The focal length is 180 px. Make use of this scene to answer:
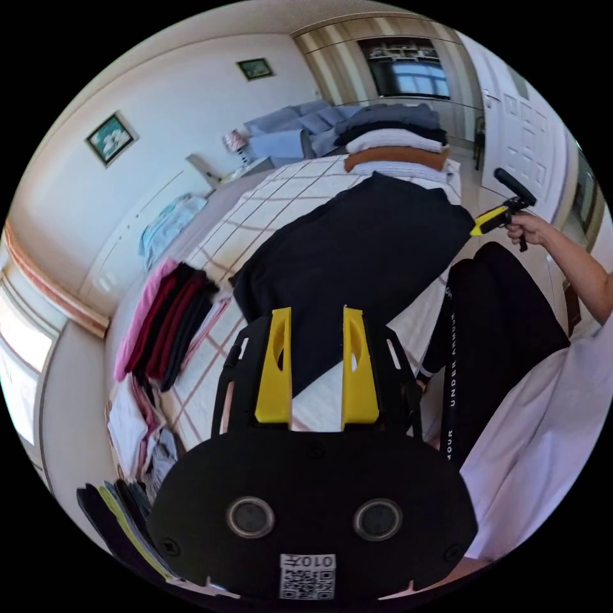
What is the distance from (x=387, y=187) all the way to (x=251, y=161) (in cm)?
228.1

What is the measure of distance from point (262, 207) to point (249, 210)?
8.7 centimetres

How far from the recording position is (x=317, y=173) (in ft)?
2.186

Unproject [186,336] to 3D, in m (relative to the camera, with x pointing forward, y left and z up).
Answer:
(0.386, 0.310, -0.059)

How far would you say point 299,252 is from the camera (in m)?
0.414

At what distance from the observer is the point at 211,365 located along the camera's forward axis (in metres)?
0.371

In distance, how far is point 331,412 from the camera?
252 mm

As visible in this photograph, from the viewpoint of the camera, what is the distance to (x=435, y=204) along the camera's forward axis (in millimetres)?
331

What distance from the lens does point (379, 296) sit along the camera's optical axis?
0.978 ft

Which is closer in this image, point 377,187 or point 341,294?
point 341,294

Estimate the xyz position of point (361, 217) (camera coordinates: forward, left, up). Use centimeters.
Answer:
(39.1, -12.6, 23.3)

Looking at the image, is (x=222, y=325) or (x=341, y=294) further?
(x=222, y=325)

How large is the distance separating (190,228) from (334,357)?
56.51 inches

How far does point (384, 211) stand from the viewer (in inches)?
14.69

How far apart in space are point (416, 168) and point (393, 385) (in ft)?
2.063

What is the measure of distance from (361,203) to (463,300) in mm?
351

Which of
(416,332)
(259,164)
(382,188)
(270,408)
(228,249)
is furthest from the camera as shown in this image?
(259,164)

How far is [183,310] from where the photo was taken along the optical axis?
0.363m

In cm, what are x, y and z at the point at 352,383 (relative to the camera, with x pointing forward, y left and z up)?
(7.4, -1.9, -3.1)

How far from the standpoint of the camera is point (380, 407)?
63mm

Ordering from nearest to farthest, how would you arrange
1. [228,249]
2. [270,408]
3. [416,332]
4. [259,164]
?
[270,408], [416,332], [228,249], [259,164]

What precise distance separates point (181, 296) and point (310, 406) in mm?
362

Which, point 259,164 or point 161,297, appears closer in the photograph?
point 161,297
